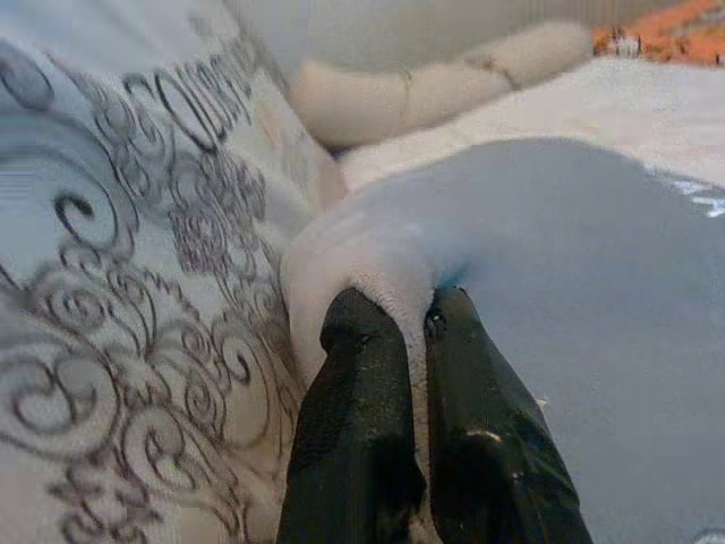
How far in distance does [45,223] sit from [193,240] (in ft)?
0.236

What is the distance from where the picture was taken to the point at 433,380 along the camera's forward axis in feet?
0.226

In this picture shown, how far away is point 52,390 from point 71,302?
1.06 inches

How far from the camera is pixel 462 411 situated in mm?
62

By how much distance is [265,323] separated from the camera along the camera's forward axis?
8.69 inches

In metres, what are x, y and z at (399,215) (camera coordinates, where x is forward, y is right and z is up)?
(0.114, 0.008, 0.014)

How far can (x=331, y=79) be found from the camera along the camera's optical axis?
2.879ft

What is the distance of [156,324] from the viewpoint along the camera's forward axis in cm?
14.4

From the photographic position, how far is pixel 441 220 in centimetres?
11.2

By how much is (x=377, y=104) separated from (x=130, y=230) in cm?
80.8

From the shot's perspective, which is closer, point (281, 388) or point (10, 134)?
point (10, 134)

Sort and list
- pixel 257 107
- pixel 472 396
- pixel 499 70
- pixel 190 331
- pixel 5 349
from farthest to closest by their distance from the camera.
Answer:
pixel 499 70 → pixel 257 107 → pixel 190 331 → pixel 5 349 → pixel 472 396

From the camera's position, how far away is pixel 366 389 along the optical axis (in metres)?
0.064

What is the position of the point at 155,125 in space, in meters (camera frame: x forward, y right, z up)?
(0.217, -0.100, 0.070)

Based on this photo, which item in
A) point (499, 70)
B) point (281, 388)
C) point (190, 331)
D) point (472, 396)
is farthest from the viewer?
point (499, 70)

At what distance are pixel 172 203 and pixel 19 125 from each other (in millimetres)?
65

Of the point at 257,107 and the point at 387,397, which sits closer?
the point at 387,397

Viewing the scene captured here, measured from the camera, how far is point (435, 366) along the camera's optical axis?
0.229 ft

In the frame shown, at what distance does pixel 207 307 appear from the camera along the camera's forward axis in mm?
178

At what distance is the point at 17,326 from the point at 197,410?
0.054 m

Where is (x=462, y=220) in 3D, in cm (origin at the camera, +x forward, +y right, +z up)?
(11.5, 2.4, 1.3)

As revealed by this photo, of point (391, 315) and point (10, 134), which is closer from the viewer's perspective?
point (391, 315)

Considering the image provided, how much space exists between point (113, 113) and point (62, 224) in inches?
3.05
